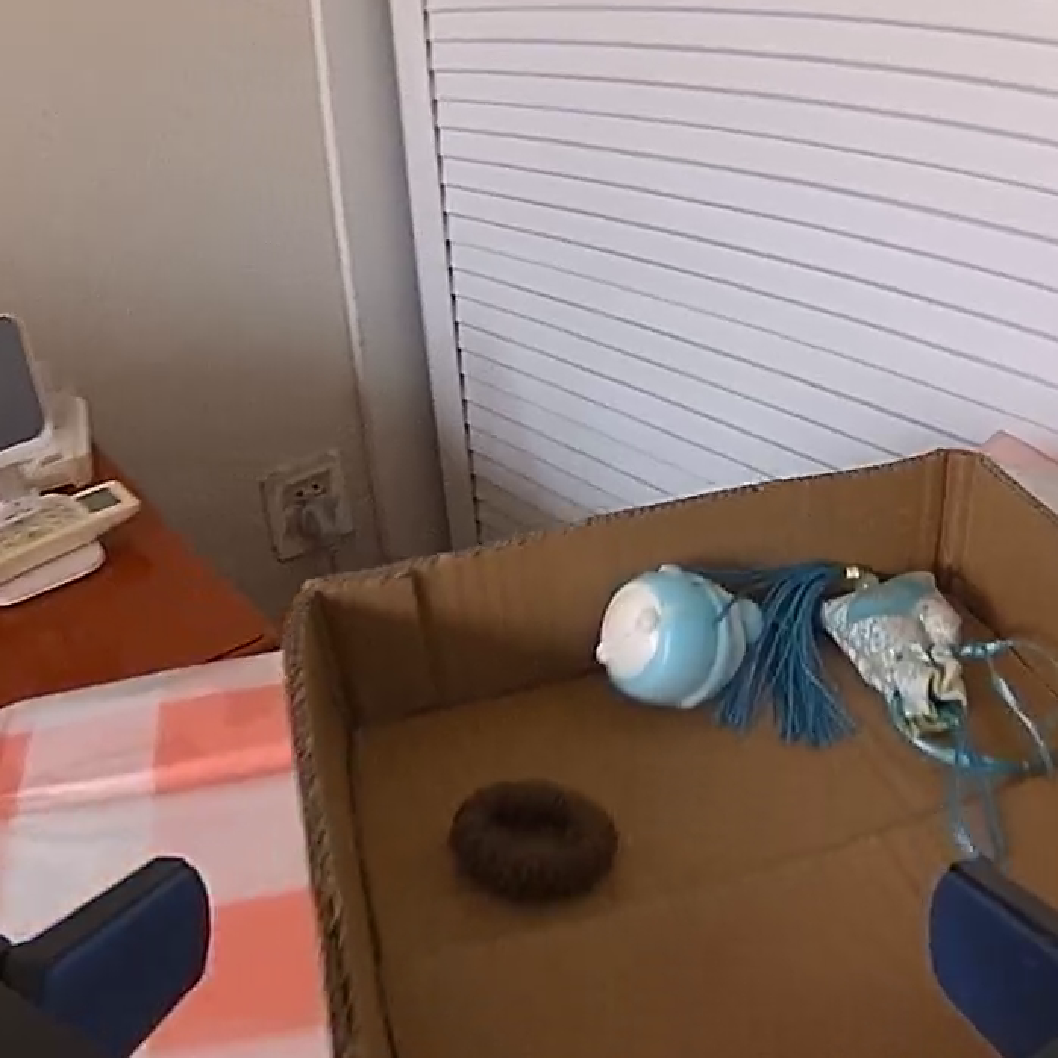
* **true width of the brown scrunchie at pixel (526, 840):** 0.047m
* **distance from camera to the cardboard box at pixel (737, 1011):** 0.273m
* **distance from camera to the brown scrunchie at pixel (526, 840):** 0.317m
* **Euclidean distance the brown scrunchie at pixel (526, 840) to the cardboard box at pixel (737, 1011):** 0.079m
